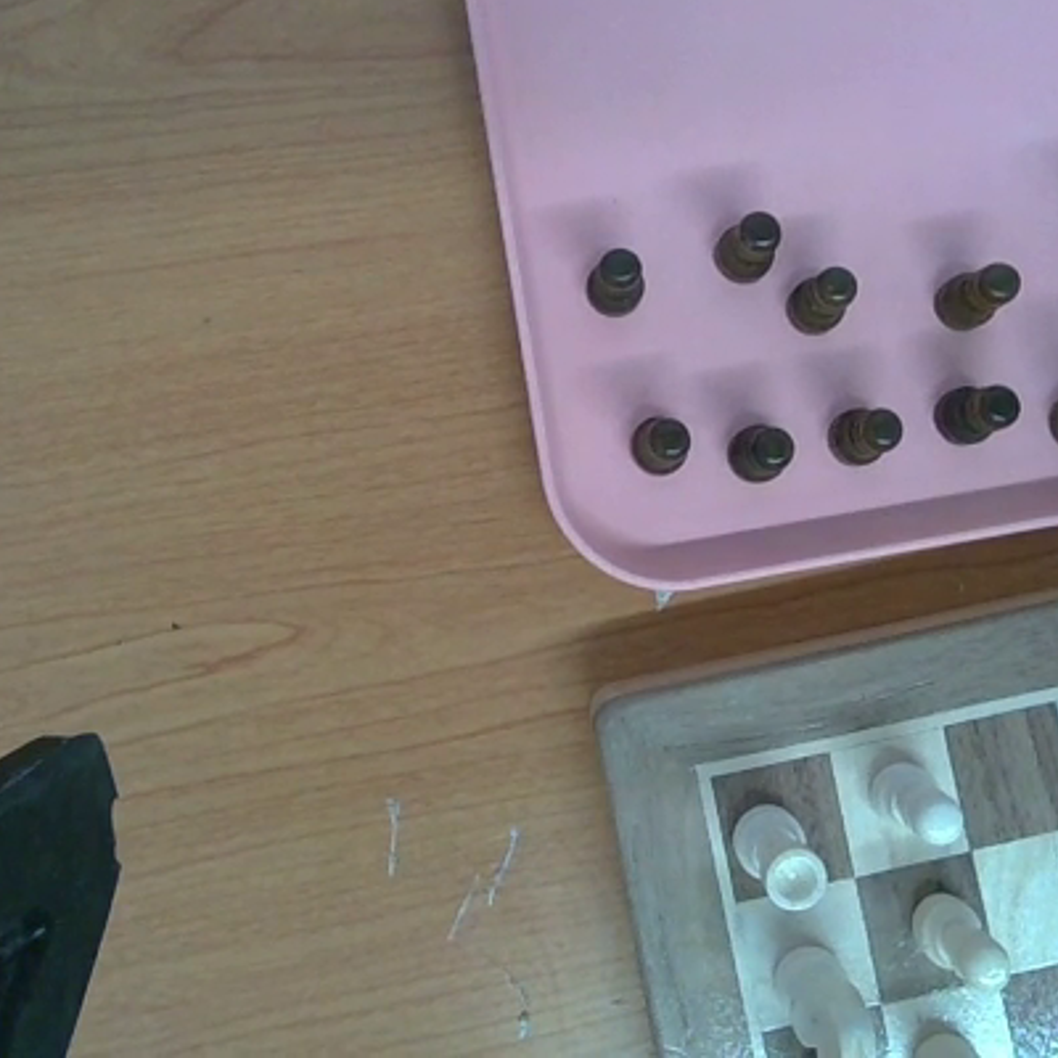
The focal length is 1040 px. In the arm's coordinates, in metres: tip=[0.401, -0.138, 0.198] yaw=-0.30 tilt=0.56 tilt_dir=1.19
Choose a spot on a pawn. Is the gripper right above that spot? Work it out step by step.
Pawn: pixel (950, 932)
Spot straight below the gripper: (556, 646)
Offset right in the picture ≈ 0.092 m
Offset up in the picture ≈ -0.064 m
Picture right, in the arm's axes = (cos(yaw), sin(yaw)) = (cos(-0.30), sin(-0.30)) = (0.955, -0.296)
Picture up, in the arm's axes = (-sin(yaw), cos(yaw)) = (0.296, 0.955)
Move = offset right × picture right + offset up × picture up = 0.092 × (0.955, -0.296) + (-0.064) × (0.296, 0.955) = (0.069, -0.088) m
Target = tip + move = (0.401, -0.138) + (0.069, -0.088) = (0.470, -0.226) m
Distance to move = √(0.069² + (-0.088)²) = 0.112 m
Lined up (within 0.02 m)? 0.112 ≥ 0.02, so no
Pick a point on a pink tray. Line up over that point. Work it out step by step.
Pink tray: pixel (927, 25)
Spot straight below the gripper: (556, 646)
Offset right in the picture ≈ 0.107 m
Offset up in the picture ≈ 0.175 m
Picture right, in the arm's axes = (cos(yaw), sin(yaw)) = (cos(-0.30), sin(-0.30)) = (0.955, -0.296)
Picture up, in the arm's axes = (-sin(yaw), cos(yaw)) = (0.296, 0.955)
Move = offset right × picture right + offset up × picture up = 0.107 × (0.955, -0.296) + 0.175 × (0.296, 0.955) = (0.154, 0.135) m
Target = tip + move = (0.401, -0.138) + (0.154, 0.135) = (0.555, -0.003) m
Distance to move = √(0.154² + 0.135²) = 0.205 m
Lined up before the move (within 0.02 m)? 0.205 ≥ 0.02, so no
